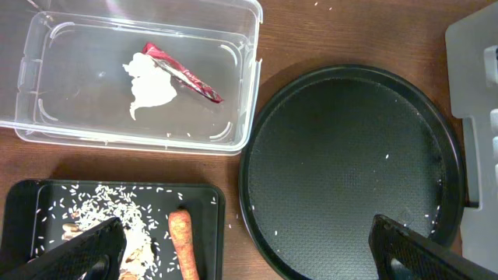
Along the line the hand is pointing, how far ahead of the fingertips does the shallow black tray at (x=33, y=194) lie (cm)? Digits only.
19.9
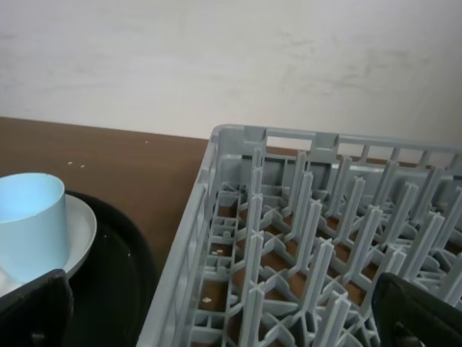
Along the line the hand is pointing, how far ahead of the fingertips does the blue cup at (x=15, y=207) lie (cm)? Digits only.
19.1
